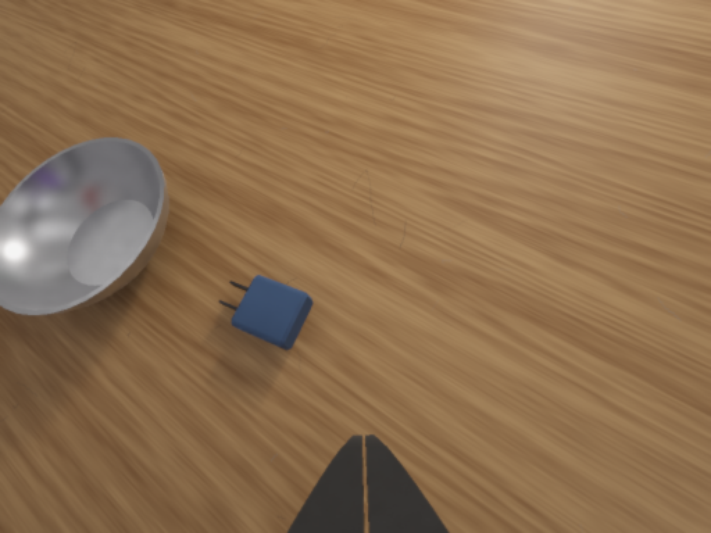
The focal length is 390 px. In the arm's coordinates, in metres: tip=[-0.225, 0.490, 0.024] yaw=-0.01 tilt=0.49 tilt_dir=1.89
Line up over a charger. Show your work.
Charger: at (271, 311)
Going straight down, the gripper lands at: (386, 441)
Offset right in the image ≈ -0.057 m
Offset up in the image ≈ 0.065 m
Image right, in the arm's axes = (cos(yaw), sin(yaw)) = (cos(-0.01), sin(-0.01)) = (1.000, -0.010)
Image up, in the arm's axes = (-sin(yaw), cos(yaw)) = (0.010, 1.000)
Move = offset right × image right + offset up × image up = -0.057 × (1.000, -0.010) + 0.065 × (0.010, 1.000) = (-0.056, 0.066) m
New position = tip + move = (-0.225, 0.490) + (-0.056, 0.066) = (-0.281, 0.556) m
Length of the move = √((-0.056)² + 0.066²) = 0.087 m
Already lined up (within 0.02 m)? 0.087 ≥ 0.02, so no
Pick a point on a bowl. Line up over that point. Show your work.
Bowl: at (81, 226)
Going straight down, the gripper lands at: (386, 441)
Offset right in the image ≈ -0.209 m
Offset up in the image ≈ 0.145 m
Image right, in the arm's axes = (cos(yaw), sin(yaw)) = (cos(-0.01), sin(-0.01)) = (1.000, -0.010)
Image up, in the arm's axes = (-sin(yaw), cos(yaw)) = (0.010, 1.000)
Move = offset right × image right + offset up × image up = -0.209 × (1.000, -0.010) + 0.145 × (0.010, 1.000) = (-0.208, 0.147) m
New position = tip + move = (-0.225, 0.490) + (-0.208, 0.147) = (-0.433, 0.637) m
Length of the move = √((-0.208)² + 0.147²) = 0.255 m
Already lined up (within 0.02 m)? 0.255 ≥ 0.02, so no
